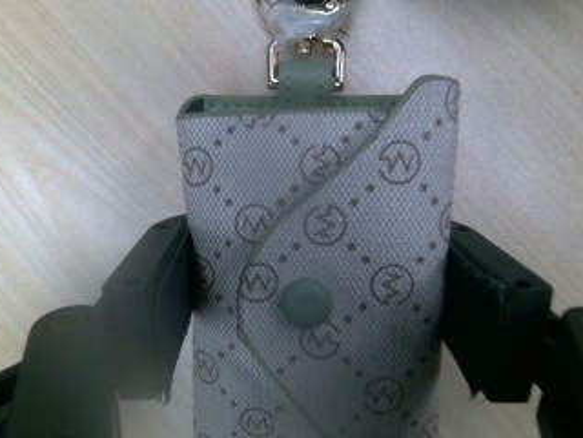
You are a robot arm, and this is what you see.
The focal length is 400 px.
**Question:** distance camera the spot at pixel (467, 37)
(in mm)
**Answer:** 99 mm

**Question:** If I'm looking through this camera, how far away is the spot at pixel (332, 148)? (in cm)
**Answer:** 7.2 cm

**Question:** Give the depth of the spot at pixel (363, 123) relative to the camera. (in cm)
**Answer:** 7.1 cm

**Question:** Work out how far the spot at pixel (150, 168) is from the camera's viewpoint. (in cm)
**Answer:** 11.3 cm

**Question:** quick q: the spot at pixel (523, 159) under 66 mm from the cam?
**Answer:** no

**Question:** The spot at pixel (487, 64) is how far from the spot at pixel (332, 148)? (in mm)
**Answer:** 55 mm

